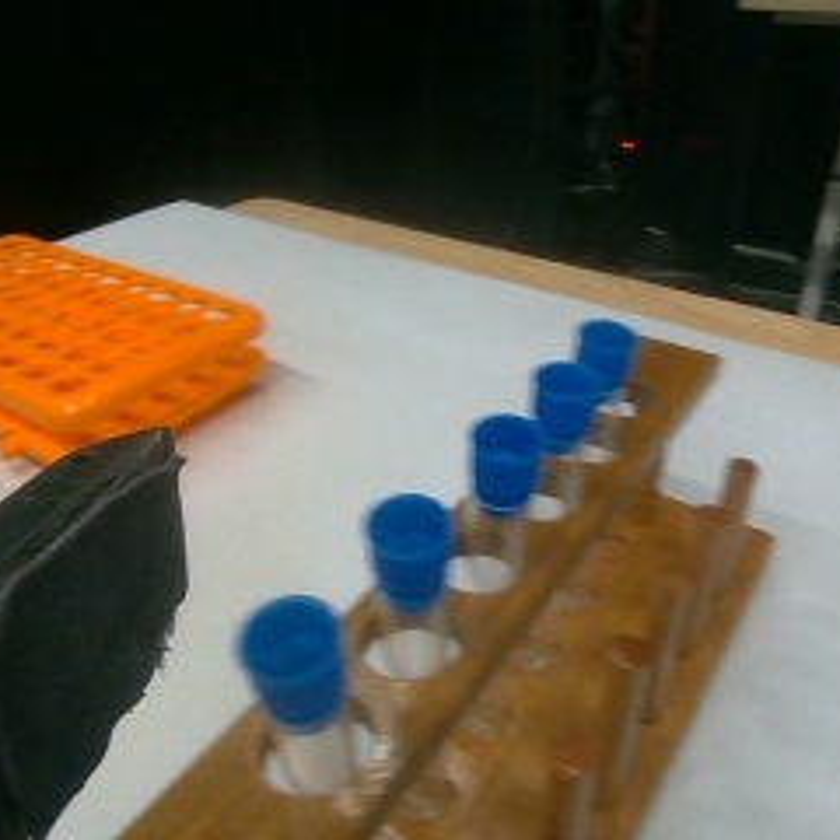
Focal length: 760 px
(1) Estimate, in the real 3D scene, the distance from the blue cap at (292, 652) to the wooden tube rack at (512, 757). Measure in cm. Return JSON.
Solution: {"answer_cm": 12.2}
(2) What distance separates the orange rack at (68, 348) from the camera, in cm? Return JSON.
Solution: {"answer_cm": 37.1}
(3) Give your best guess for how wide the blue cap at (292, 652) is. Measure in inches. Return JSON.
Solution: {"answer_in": 0.6}
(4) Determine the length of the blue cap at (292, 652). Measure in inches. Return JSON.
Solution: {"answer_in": 0.9}
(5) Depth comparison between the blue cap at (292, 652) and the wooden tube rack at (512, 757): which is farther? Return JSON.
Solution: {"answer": "wooden tube rack"}
